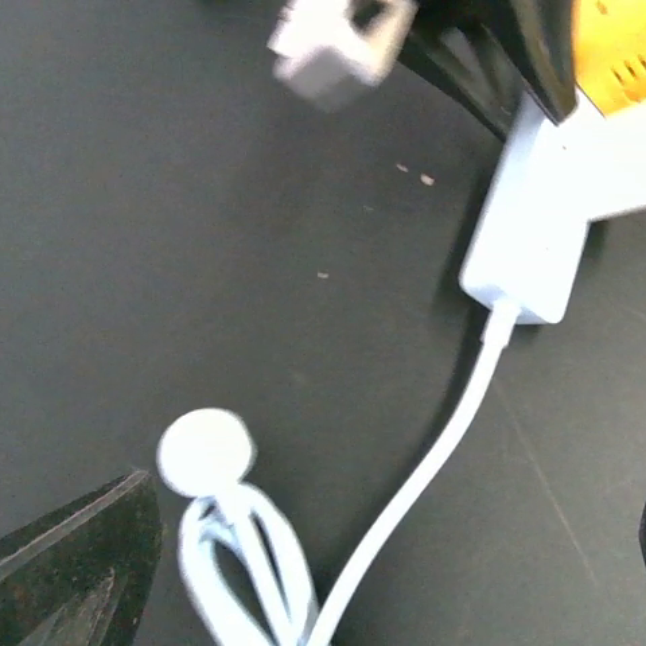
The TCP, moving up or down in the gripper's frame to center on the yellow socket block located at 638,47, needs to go 8.2 cm up.
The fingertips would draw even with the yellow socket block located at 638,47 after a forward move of 17.7 cm.
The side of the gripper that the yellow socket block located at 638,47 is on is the right.
